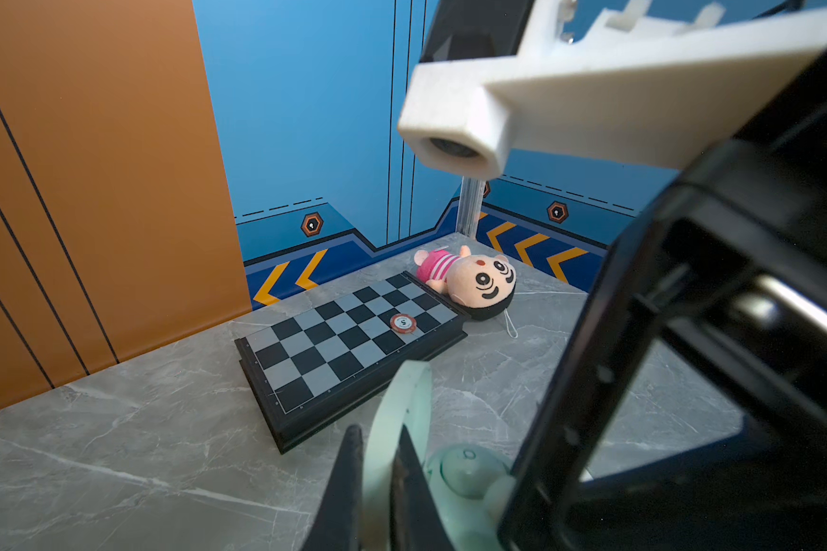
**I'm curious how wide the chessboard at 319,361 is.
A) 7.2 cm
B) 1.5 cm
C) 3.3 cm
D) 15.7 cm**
D

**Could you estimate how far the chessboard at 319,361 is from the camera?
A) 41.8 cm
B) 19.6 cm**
A

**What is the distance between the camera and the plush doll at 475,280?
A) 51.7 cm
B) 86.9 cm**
A

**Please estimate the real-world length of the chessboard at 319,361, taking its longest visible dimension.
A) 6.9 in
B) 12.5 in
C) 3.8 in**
B

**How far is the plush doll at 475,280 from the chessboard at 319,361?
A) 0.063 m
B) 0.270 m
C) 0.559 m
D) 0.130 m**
B

